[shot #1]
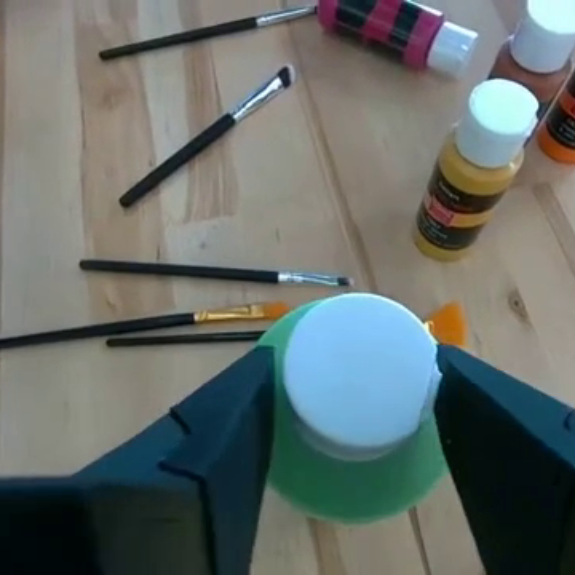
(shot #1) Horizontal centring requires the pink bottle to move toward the left.
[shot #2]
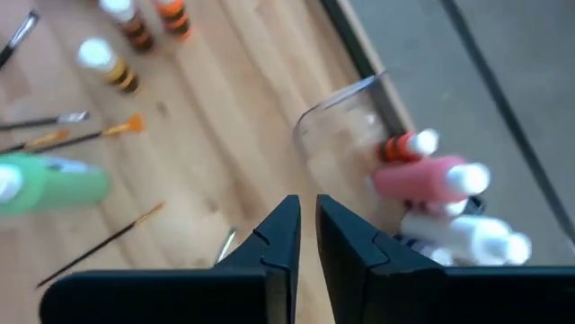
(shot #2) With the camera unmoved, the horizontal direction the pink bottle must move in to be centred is left.
